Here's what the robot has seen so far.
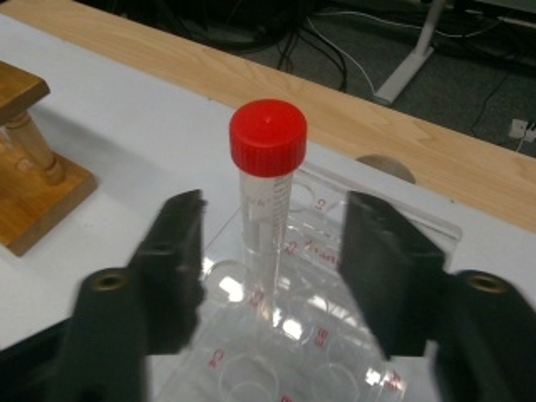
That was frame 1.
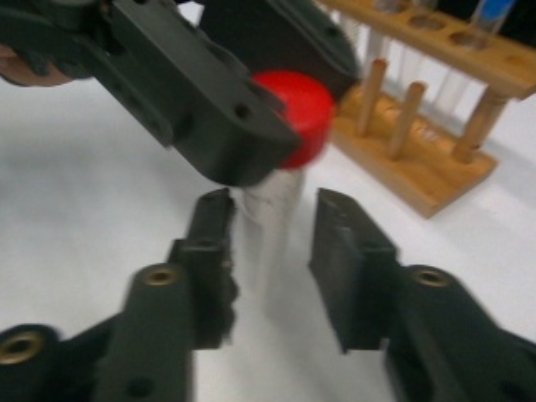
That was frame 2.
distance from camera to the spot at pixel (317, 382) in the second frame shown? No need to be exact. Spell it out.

Eighteen centimetres

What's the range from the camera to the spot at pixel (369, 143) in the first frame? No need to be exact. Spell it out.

Thirty-one centimetres

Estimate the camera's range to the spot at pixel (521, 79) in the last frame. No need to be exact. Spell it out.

Twenty centimetres

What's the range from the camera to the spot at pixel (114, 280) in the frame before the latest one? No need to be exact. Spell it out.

Seven centimetres

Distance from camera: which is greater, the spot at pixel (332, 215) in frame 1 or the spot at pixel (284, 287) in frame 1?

The spot at pixel (332, 215) in frame 1

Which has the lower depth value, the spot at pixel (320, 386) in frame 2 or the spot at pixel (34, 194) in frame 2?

The spot at pixel (320, 386) in frame 2

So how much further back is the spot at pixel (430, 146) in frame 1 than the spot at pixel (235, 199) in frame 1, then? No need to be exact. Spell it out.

Seven centimetres

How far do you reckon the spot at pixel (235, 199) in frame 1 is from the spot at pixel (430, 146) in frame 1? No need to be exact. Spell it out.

Seventeen centimetres

